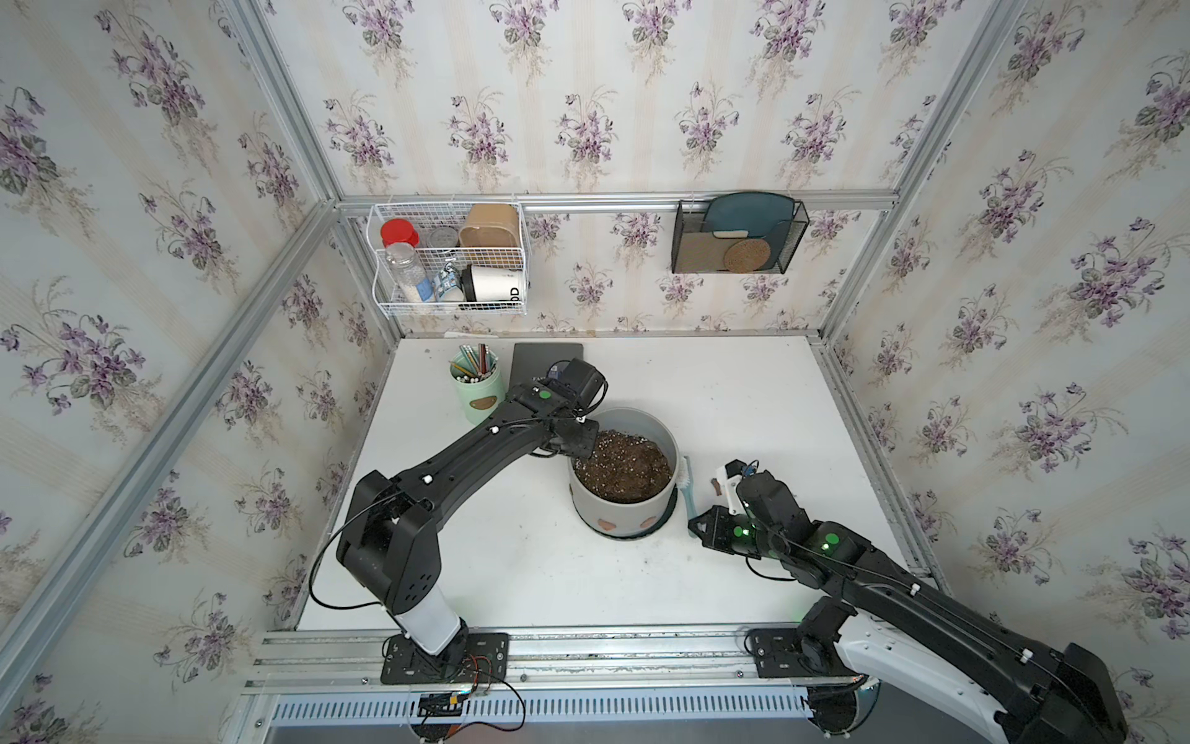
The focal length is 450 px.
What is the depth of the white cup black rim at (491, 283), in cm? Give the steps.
Actual size ≈ 12.5 cm
Edge pixels: (460, 283), (522, 283)
Apparent size = 522 - 460 = 62 px
Depth = focal length × actual size / apparent size = 450 × 12.5 / 62 = 90.7 cm
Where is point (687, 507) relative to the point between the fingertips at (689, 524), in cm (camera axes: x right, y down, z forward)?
0.1, -2.2, 2.6
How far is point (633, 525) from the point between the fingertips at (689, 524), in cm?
10.0
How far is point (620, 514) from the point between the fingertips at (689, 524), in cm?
12.2
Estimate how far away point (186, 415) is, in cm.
59.5
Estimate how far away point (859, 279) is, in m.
1.117
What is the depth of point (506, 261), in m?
0.962
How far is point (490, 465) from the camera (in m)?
0.630
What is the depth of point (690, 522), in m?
0.794
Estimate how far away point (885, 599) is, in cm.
51.0
